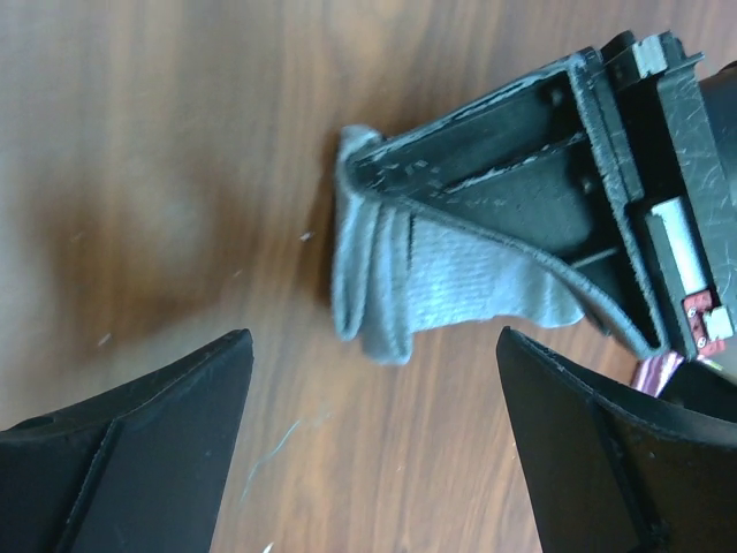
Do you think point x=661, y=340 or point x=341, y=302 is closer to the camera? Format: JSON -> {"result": "point x=661, y=340"}
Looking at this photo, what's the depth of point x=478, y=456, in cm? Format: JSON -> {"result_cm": 28.9}
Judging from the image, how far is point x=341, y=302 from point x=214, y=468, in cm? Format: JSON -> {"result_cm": 7.9}
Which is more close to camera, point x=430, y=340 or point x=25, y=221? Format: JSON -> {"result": "point x=25, y=221"}
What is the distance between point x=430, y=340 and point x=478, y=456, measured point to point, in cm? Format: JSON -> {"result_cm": 10.5}
